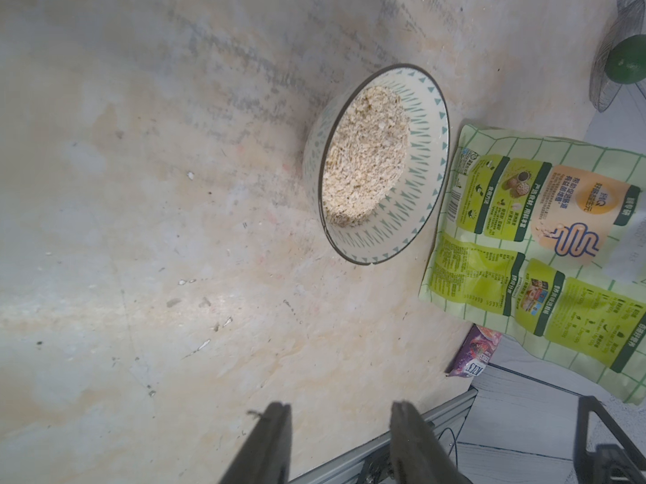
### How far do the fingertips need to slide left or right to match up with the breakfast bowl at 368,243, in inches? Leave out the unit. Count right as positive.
+1.1

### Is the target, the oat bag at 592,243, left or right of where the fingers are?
right

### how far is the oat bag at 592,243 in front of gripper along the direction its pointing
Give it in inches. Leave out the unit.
6.4

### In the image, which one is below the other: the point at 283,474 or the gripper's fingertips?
the point at 283,474

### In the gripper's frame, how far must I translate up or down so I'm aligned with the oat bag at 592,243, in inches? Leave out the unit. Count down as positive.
+1.2

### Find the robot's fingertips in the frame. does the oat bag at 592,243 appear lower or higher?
higher

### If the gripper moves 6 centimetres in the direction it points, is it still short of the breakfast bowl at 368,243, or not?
yes

